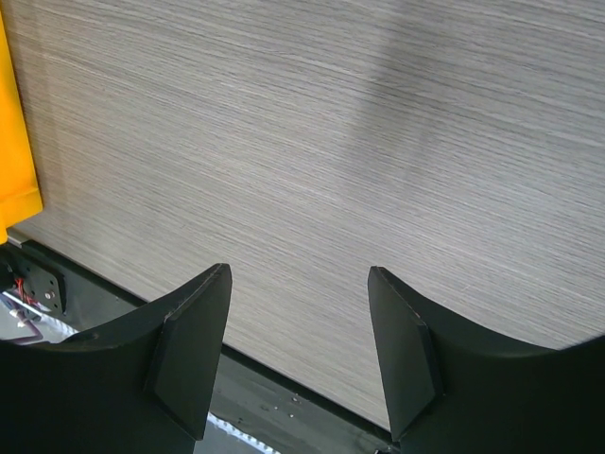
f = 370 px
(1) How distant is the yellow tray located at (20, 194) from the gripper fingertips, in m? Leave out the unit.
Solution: 0.360
